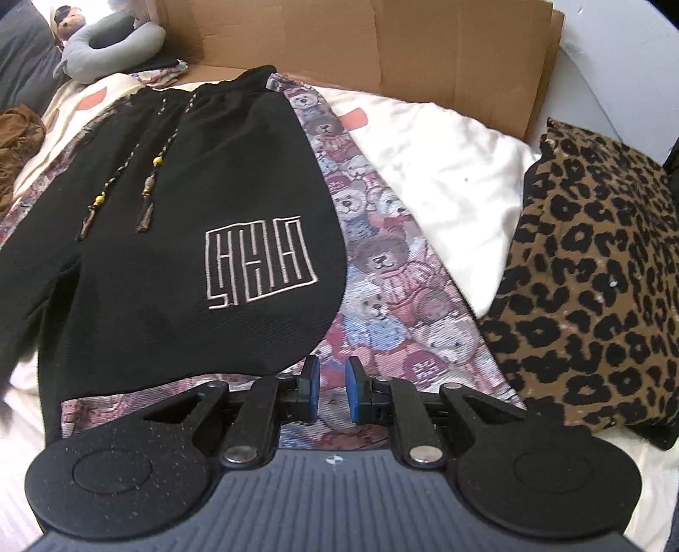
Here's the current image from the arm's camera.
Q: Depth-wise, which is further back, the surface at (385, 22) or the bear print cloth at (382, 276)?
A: the surface at (385, 22)
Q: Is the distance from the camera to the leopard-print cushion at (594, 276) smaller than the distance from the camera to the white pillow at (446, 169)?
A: yep
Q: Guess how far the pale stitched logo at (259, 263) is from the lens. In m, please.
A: approximately 0.234m
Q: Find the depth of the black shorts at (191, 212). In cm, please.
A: approximately 26.4cm
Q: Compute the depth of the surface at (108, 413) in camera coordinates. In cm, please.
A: approximately 16.8cm
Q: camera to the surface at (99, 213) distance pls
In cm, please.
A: approximately 27.0cm
